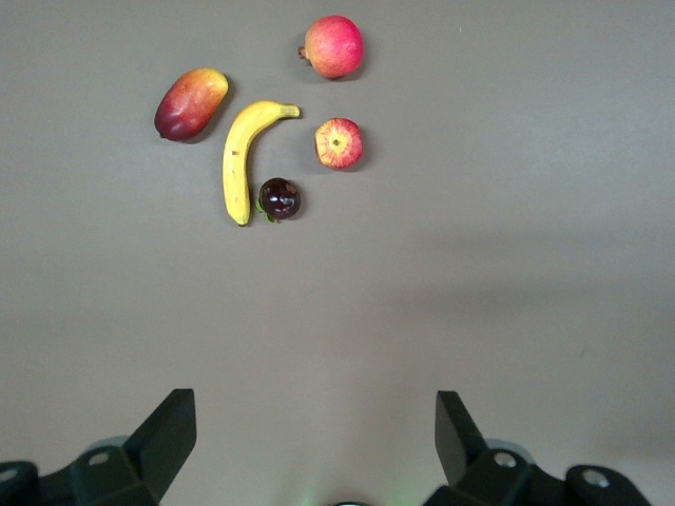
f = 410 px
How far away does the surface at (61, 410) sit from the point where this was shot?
~69.7 cm.
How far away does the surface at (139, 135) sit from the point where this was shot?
~61.8 cm.
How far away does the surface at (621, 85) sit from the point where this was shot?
~58.1 cm.
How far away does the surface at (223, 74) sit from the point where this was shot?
~60.0 cm.
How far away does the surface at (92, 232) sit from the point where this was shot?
~64.4 cm.
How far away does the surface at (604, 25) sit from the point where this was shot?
~57.0 cm.
